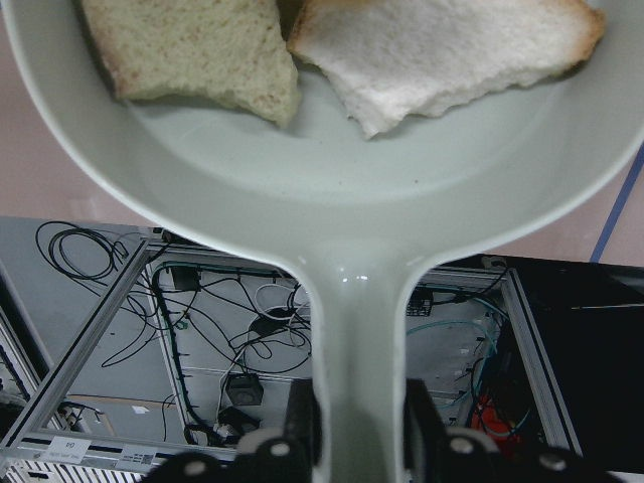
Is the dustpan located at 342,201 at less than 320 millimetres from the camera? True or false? true
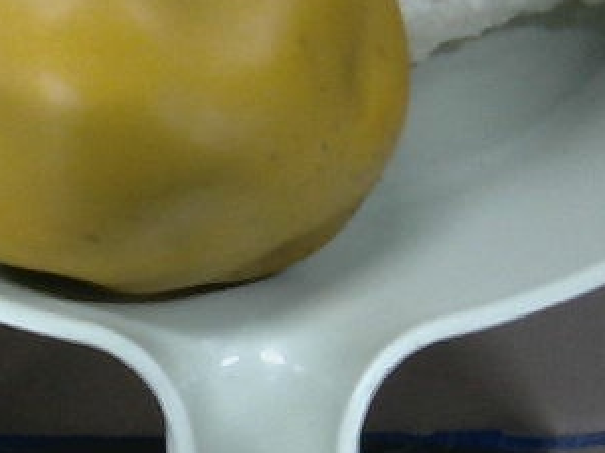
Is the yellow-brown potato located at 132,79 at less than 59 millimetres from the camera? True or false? false
